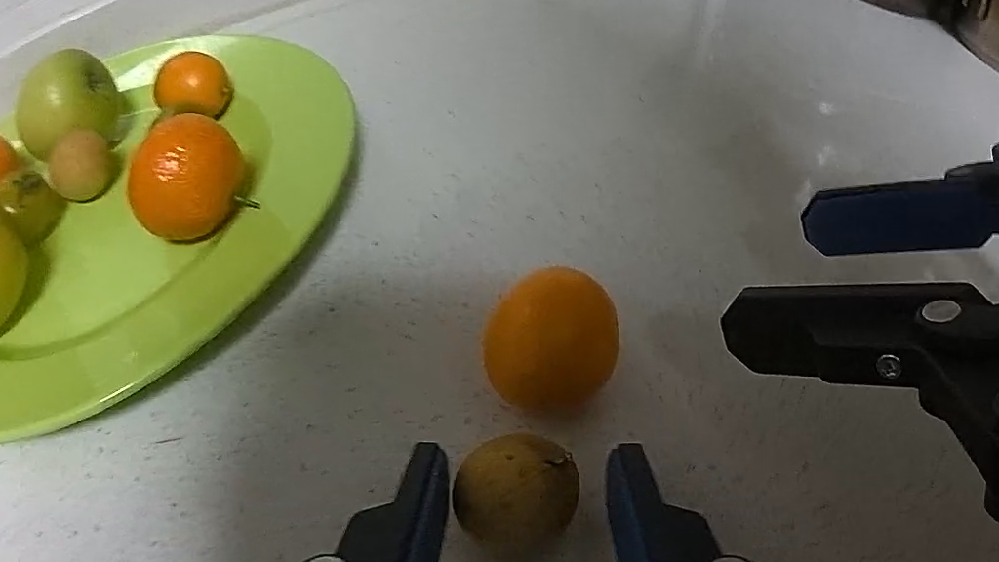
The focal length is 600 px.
Does the width of the brown round fruit at column 514, row 492 exceed 0.06 m?
Options: Yes | No
No

Toward the brown round fruit at column 514, row 492: must the lime-green plate at column 119, row 302 shift left or right in the frame?
Options: left | right
right

On the screen, which way vertically is the lime-green plate at column 119, row 302 from the brown round fruit at column 514, row 492? Up or down?
Options: up | down
up

